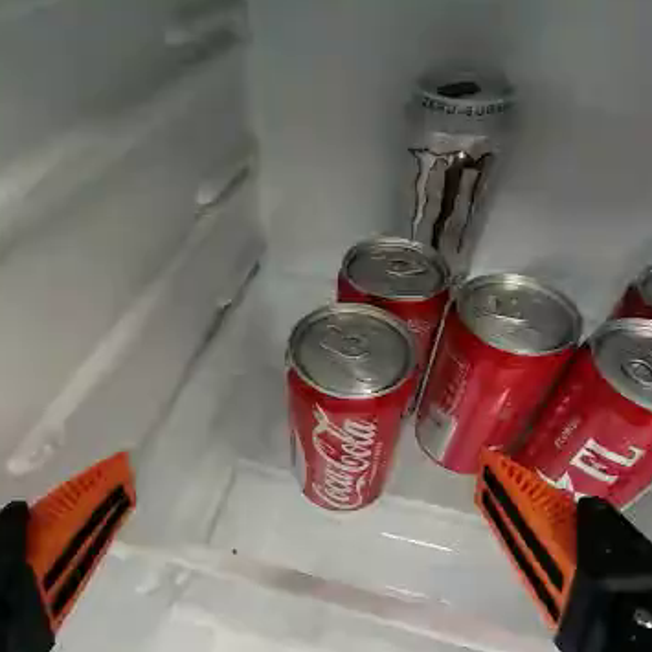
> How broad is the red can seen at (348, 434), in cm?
4.9 centimetres
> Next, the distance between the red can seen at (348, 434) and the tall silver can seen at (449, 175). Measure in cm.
17.1 centimetres
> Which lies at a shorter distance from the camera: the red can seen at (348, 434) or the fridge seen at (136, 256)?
The red can
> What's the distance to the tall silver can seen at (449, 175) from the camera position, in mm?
255 millimetres
